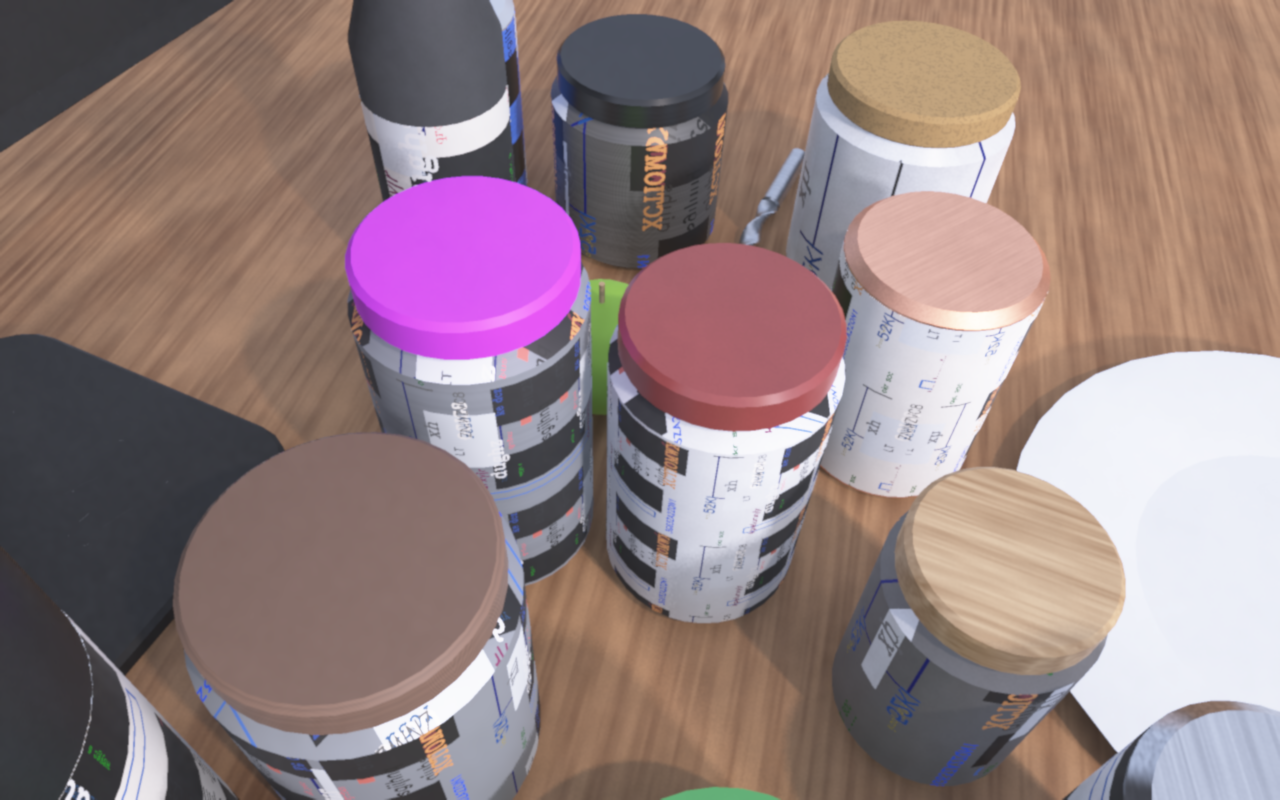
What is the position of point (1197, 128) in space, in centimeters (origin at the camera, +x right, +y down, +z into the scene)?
(34.9, -17.0, 58.8)

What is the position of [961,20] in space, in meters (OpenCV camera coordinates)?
(0.228, -0.269, 0.665)

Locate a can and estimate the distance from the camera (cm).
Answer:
(926, 334), 32.3 cm

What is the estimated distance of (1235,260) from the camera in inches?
20.00

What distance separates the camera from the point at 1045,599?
0.840 ft

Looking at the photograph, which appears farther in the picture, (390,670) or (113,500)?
(113,500)

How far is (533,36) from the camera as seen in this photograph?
633 millimetres

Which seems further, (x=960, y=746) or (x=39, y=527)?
(x=39, y=527)

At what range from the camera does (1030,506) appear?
0.904 ft

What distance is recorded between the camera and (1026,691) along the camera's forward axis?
0.259m

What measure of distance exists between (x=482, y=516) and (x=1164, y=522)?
0.982 ft

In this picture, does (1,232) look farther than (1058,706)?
Yes

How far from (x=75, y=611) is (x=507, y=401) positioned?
197mm

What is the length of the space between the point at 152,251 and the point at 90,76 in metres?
0.166

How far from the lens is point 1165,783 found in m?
0.207

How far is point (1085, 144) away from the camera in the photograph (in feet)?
1.880

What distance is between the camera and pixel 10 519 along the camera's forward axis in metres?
0.370

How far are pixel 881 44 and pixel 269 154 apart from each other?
0.344 metres
